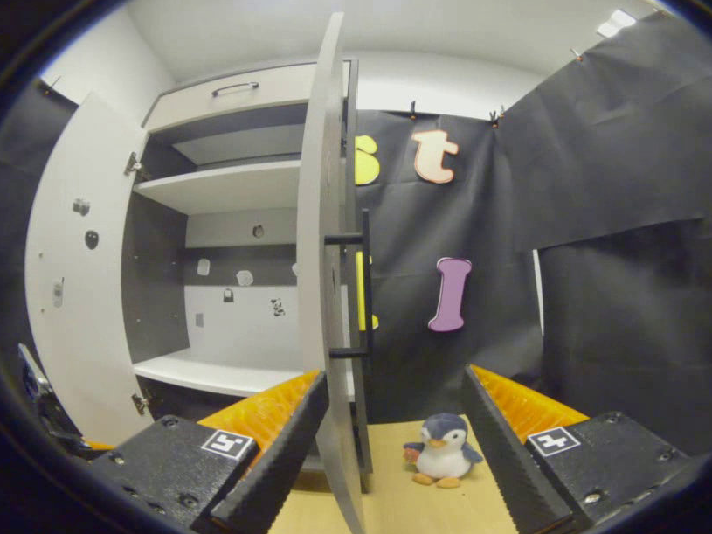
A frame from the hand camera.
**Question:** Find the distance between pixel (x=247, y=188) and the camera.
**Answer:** 53.8 centimeters

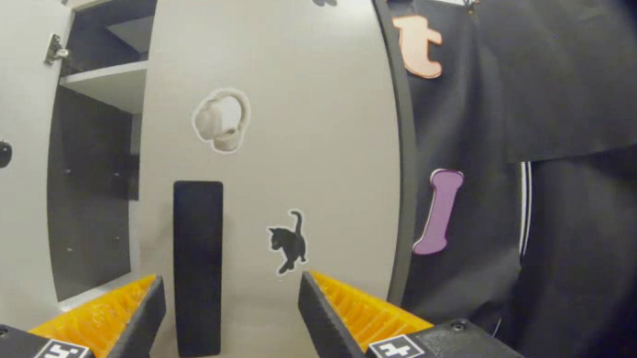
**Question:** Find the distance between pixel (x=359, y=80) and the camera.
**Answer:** 31.1 centimeters

